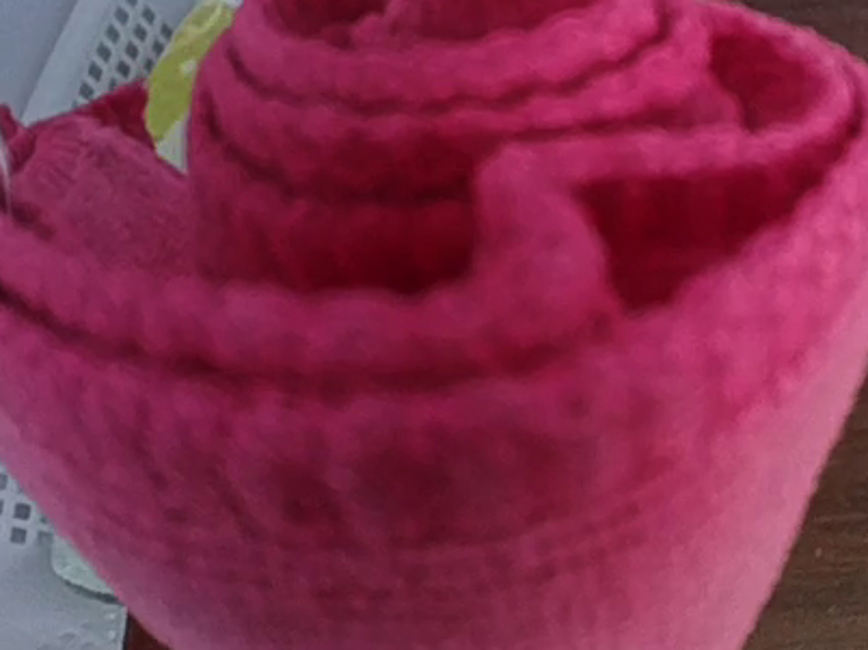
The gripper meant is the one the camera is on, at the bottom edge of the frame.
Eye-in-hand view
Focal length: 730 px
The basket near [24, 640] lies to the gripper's left.
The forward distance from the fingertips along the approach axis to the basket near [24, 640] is 6.0 cm.
